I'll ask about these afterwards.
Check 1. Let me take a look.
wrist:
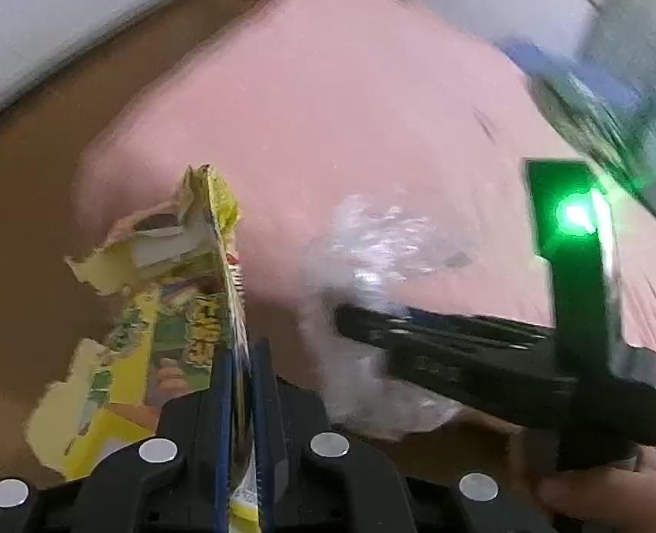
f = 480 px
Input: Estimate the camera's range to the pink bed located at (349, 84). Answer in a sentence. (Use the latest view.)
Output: From where the picture was taken, the pink bed located at (349, 84) is about 992 millimetres away.
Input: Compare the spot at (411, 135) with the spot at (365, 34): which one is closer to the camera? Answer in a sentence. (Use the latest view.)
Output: In the depth comparison of the spot at (411, 135) and the spot at (365, 34), the closer one is the spot at (411, 135).
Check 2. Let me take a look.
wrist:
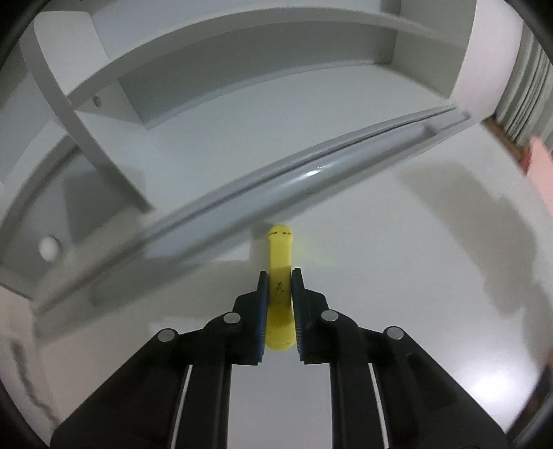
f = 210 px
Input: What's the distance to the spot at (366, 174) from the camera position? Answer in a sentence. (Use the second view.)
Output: From the look of it, the spot at (366, 174) is 165 millimetres from the camera.
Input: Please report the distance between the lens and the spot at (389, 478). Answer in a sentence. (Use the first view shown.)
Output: The depth at the spot at (389, 478) is 72 millimetres.
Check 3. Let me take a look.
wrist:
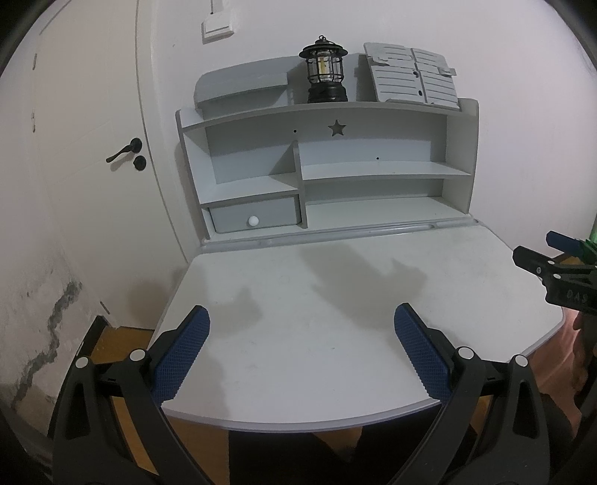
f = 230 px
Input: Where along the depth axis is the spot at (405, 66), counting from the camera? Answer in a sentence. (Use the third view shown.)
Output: The distance from the camera to the spot at (405, 66) is 418 millimetres.
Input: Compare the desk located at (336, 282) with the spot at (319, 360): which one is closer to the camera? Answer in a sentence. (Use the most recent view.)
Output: Of the desk located at (336, 282) and the spot at (319, 360), nearest the camera position is the spot at (319, 360).
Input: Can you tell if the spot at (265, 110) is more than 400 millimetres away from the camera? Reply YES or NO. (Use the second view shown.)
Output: NO
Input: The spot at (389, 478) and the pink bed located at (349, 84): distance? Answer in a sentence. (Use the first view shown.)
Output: The distance from the spot at (389, 478) to the pink bed located at (349, 84) is 1016 millimetres.
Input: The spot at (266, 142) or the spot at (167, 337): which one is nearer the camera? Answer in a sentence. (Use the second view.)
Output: Between the spot at (266, 142) and the spot at (167, 337), the one more in the foreground is the spot at (167, 337).
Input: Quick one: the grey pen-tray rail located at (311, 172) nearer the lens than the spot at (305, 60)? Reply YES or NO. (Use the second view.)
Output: YES
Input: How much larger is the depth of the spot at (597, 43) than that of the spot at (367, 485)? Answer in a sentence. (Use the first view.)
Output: The extra depth of the spot at (597, 43) over the spot at (367, 485) is 2421 millimetres.
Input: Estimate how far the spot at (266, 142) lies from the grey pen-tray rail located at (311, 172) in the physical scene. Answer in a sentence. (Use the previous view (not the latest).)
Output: Measured in 3D, the distance from the grey pen-tray rail located at (311, 172) to the spot at (266, 142) is 53 millimetres.
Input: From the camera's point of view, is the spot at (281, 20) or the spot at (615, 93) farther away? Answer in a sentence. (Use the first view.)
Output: Depth comparison of the spot at (615, 93) and the spot at (281, 20): the farther is the spot at (615, 93).
